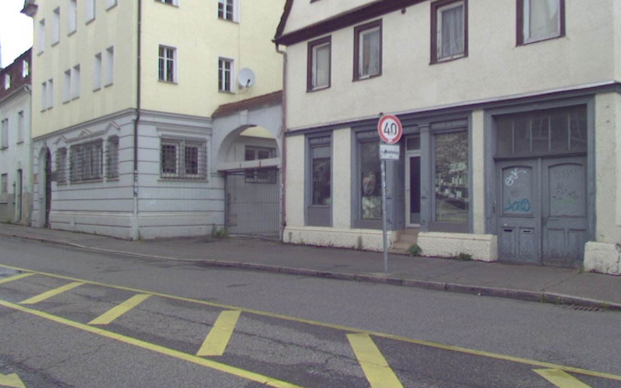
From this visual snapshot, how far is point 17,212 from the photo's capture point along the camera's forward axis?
2977cm

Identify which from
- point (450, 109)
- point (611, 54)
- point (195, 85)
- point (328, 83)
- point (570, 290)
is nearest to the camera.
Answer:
point (570, 290)

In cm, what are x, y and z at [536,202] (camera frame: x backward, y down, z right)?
(-1183, 18, 498)

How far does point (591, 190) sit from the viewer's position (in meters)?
10.8

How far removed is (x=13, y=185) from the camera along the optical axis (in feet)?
99.5

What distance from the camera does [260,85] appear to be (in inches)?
885

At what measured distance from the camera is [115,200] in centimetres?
1996

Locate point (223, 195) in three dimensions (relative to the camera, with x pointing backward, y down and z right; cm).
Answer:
(-2112, 5, -342)

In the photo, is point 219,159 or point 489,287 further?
point 219,159

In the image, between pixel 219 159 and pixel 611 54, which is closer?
pixel 611 54

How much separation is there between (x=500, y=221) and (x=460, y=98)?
3025 millimetres

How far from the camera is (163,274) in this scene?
1136cm

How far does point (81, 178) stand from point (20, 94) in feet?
32.0

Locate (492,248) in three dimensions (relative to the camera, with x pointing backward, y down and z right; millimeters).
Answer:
(-12280, 1205, 4163)

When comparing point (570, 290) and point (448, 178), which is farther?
point (448, 178)

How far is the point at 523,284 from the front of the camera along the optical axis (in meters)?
9.35

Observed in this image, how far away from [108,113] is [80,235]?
5093mm

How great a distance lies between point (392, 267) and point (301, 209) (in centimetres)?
579

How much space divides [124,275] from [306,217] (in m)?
6.99

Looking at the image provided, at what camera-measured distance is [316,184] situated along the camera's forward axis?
55.5 feet

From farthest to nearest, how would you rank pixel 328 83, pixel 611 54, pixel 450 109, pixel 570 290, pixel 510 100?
1. pixel 328 83
2. pixel 450 109
3. pixel 510 100
4. pixel 611 54
5. pixel 570 290

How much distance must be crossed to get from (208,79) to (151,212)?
18.0ft

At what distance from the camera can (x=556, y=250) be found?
11.5m
